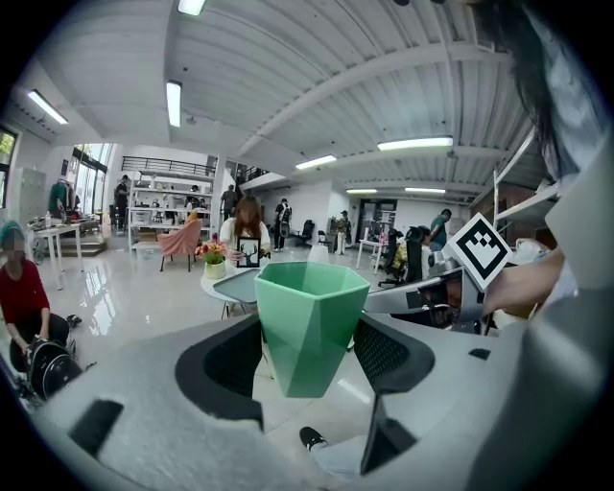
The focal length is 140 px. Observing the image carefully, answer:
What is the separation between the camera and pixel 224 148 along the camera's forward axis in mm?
3182

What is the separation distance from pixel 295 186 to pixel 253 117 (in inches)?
153.73

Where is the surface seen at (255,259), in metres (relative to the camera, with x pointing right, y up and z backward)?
(-0.347, -0.093, -0.931)

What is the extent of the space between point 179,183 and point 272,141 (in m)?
2.532

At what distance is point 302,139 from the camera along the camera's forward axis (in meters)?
2.875

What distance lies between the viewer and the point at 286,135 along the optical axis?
2.741 m

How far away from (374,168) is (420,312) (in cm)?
474.0

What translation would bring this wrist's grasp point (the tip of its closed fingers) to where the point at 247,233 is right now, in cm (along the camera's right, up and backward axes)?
(-60.8, 17.4, -128.2)

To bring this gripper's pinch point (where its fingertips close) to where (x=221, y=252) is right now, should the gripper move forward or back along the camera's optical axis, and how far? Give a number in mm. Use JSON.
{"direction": "forward", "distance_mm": 551}

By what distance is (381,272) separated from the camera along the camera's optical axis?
3.476 m

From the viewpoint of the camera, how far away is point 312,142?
2970mm

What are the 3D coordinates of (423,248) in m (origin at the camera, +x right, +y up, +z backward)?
(1.301, -0.038, -1.382)

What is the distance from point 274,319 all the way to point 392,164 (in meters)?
4.577

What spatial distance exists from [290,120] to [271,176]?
3.529 metres

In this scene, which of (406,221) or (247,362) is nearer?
(247,362)

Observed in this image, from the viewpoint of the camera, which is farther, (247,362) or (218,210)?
(218,210)

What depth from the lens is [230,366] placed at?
5.0 cm

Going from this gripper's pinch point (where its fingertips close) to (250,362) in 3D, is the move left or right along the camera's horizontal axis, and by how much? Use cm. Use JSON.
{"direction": "left", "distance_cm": 4.0}

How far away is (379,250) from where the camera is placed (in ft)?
10.513

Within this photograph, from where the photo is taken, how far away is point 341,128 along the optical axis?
2301mm

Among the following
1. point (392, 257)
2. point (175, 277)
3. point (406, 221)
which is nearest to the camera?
point (175, 277)

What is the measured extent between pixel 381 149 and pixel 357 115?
73.2 cm

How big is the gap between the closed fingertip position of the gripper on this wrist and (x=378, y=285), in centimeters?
297.8

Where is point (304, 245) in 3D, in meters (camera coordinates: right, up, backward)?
(-0.129, -0.019, -5.691)

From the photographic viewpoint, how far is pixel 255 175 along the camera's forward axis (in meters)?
5.983

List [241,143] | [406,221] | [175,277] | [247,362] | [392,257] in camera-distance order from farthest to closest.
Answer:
[406,221] → [241,143] → [392,257] → [175,277] → [247,362]

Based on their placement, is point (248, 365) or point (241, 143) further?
point (241, 143)
